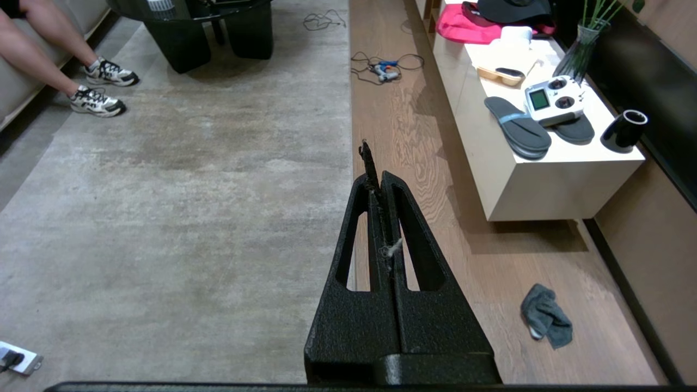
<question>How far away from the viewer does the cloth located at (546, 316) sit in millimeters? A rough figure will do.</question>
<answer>From where the picture was taken, the cloth located at (546, 316) is about 1096 millimetres away.</answer>
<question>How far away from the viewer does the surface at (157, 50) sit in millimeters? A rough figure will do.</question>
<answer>From where the picture was taken, the surface at (157, 50) is about 2159 millimetres away.</answer>
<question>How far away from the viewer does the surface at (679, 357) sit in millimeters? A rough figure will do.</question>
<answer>From where the picture was taken, the surface at (679, 357) is about 971 millimetres away.</answer>
